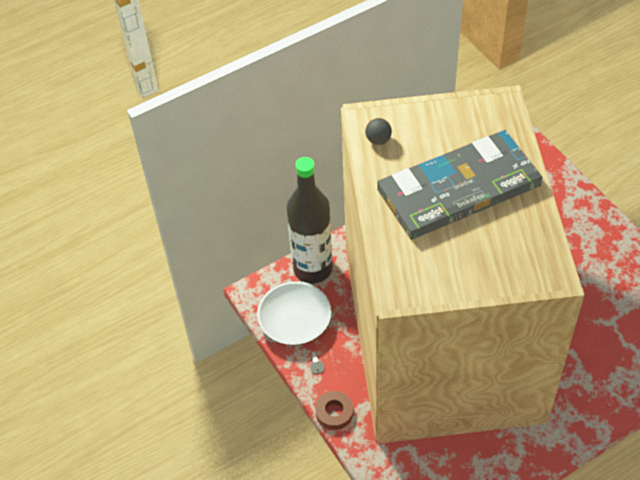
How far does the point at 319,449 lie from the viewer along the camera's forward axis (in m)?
2.568

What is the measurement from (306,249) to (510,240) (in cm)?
46.8

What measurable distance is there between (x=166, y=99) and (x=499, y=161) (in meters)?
0.682

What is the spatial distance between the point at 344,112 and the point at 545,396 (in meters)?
0.563

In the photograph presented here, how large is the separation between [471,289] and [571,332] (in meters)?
0.183

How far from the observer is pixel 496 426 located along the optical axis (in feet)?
6.014

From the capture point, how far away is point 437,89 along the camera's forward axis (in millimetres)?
2462

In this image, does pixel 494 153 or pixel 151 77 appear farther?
pixel 151 77

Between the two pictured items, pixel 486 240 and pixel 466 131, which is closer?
pixel 486 240

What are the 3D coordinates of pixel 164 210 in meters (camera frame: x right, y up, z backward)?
(-0.319, 0.061, -2.230)

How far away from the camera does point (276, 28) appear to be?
11.237 ft

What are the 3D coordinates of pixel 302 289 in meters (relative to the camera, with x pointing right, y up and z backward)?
(-0.032, -0.091, -1.999)

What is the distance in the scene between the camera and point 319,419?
6.060 feet

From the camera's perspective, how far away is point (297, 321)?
1980mm

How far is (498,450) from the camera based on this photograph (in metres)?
1.819

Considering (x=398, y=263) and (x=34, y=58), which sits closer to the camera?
(x=398, y=263)

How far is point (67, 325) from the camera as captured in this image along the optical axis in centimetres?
280.1
